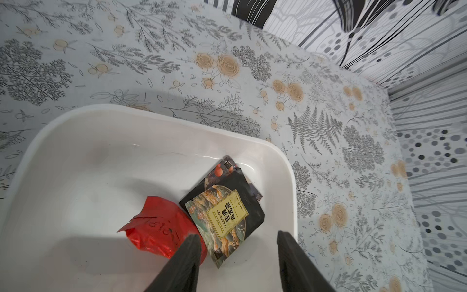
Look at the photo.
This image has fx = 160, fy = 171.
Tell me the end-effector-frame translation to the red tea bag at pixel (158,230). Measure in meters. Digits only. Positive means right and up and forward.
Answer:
(-0.071, -0.042, 0.038)
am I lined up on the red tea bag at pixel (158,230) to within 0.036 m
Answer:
Nope
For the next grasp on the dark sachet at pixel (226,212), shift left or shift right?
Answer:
left
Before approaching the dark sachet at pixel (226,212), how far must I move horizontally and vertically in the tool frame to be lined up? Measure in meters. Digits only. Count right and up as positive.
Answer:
(-0.012, -0.074)
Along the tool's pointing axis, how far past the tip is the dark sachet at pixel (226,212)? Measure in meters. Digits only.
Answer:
0.088
